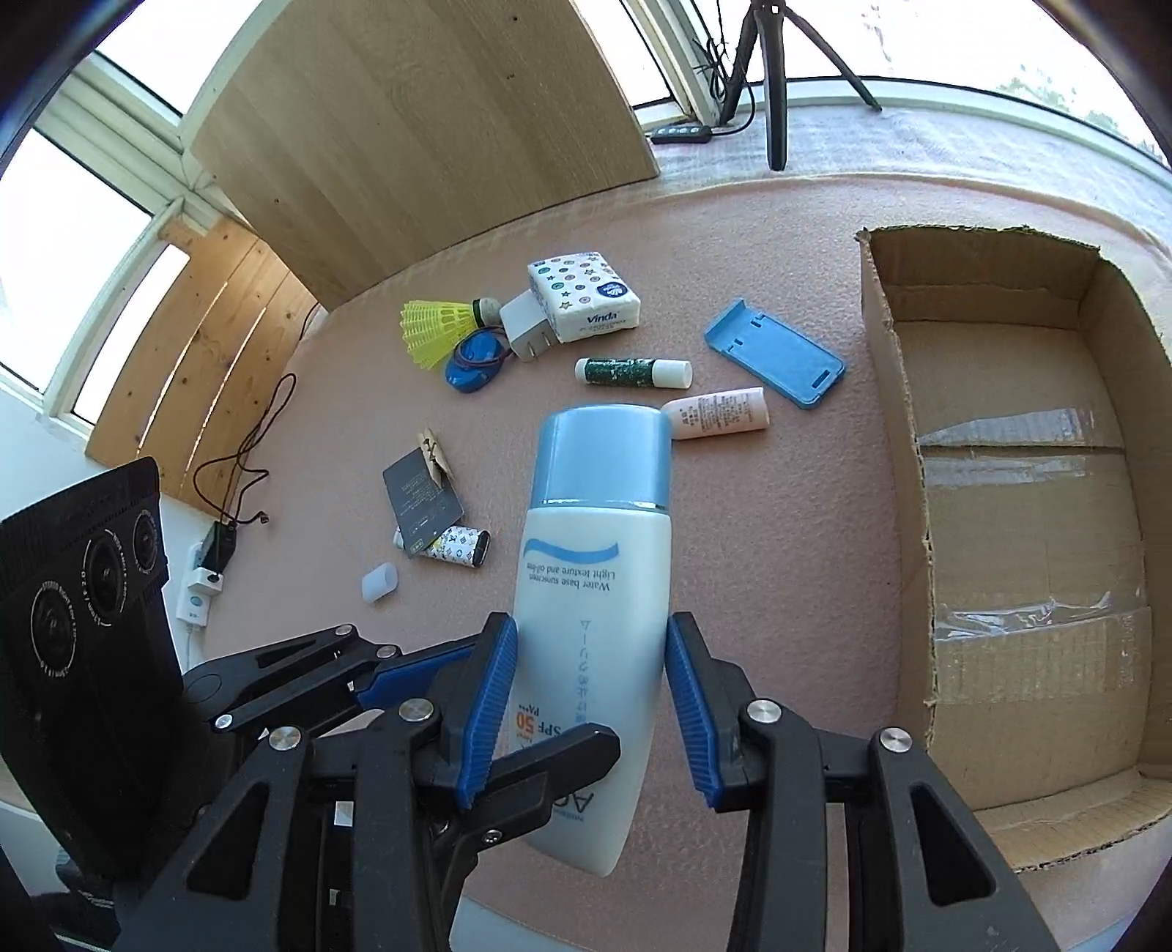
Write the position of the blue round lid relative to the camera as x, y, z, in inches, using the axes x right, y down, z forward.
(0.2, -0.5, 4.6)
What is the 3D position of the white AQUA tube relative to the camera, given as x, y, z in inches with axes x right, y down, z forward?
(0.1, 0.3, 4.5)
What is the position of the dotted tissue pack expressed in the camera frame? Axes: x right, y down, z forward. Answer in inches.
(-0.2, -5.2, 10.2)
